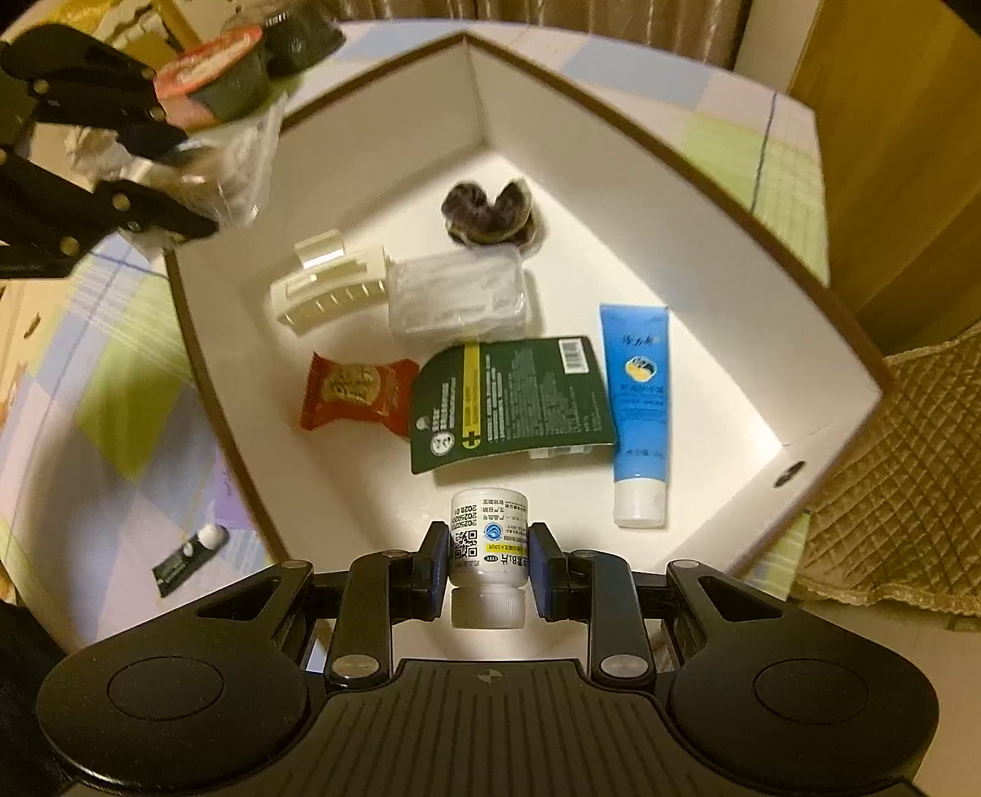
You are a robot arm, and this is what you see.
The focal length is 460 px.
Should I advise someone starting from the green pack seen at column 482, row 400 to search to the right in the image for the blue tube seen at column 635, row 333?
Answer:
yes
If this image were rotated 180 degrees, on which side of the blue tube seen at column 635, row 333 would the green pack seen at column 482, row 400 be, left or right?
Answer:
right
